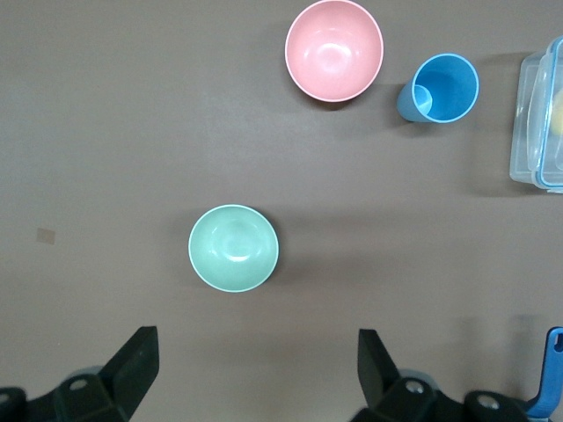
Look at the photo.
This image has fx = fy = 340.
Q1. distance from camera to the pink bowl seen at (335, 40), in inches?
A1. 19.7 in or so.

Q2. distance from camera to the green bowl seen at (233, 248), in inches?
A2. 22.0 in or so.

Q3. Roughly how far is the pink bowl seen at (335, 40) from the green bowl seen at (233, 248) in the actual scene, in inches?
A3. I get 14.0 in.

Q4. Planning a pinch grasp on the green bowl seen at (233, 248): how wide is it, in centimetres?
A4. It's about 13.6 cm across.

